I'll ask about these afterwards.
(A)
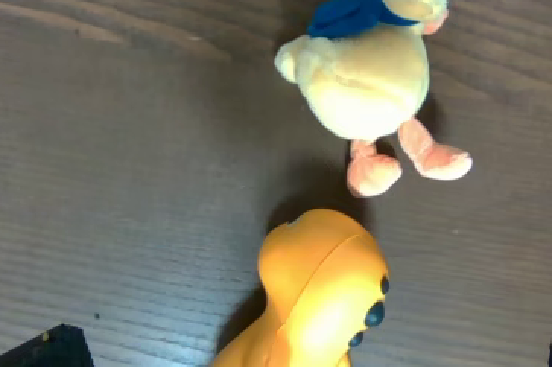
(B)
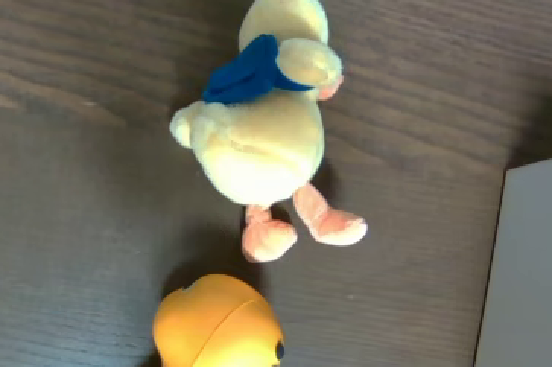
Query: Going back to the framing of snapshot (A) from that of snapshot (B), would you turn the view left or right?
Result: left
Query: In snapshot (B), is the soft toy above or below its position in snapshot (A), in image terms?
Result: below
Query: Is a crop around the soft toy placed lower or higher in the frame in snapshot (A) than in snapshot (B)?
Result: higher
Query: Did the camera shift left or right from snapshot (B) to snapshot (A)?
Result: left
